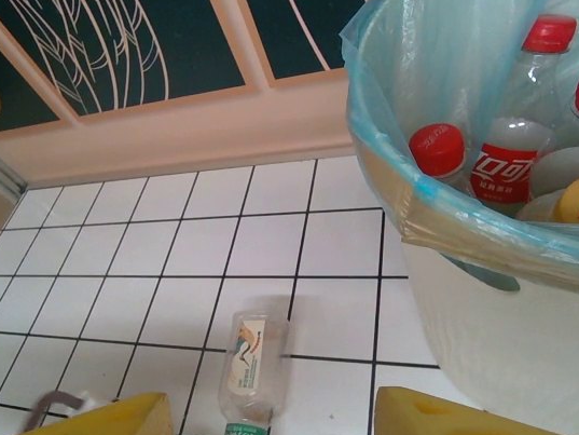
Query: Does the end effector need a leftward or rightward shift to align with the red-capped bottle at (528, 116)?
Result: Right
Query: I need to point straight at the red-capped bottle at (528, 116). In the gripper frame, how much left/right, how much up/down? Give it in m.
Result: 0.190 m to the right, 0.026 m up
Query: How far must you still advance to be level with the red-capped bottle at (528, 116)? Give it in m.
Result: Approx. 0.251 m
